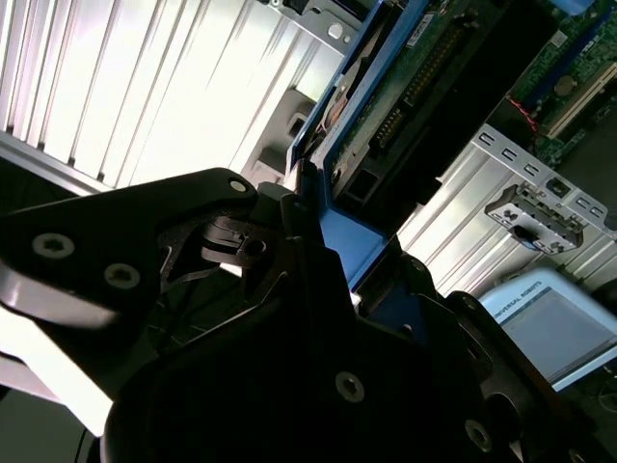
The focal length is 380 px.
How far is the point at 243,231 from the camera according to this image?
108 mm

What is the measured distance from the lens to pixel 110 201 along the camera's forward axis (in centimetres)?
8.3

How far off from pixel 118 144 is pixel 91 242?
46.2cm

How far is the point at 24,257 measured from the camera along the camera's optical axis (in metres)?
0.064

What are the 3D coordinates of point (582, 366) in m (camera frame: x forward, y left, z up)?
(0.578, -0.423, -0.209)

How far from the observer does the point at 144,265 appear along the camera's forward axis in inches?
2.88

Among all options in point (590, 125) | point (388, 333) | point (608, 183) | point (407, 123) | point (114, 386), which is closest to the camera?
point (114, 386)

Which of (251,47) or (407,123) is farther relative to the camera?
(251,47)

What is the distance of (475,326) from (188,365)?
8.6 centimetres

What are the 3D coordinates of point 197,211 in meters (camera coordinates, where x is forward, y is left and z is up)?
(0.093, 0.027, 0.004)

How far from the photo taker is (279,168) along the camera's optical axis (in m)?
0.437

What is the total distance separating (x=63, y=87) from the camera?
445 millimetres

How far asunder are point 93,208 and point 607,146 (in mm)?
475

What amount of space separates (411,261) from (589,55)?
397 mm

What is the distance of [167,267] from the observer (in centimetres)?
9.6

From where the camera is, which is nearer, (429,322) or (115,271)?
(115,271)

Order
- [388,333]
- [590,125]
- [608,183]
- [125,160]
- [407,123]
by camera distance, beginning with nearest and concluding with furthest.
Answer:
[388,333], [407,123], [608,183], [590,125], [125,160]

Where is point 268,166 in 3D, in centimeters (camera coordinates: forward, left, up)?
(42.8, 4.3, 7.1)

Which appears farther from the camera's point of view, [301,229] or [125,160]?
[125,160]

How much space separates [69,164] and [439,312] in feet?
1.750

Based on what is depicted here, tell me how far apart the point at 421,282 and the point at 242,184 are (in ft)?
0.205

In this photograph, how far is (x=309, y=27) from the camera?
244mm

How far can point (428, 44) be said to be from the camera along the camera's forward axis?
11.8 cm
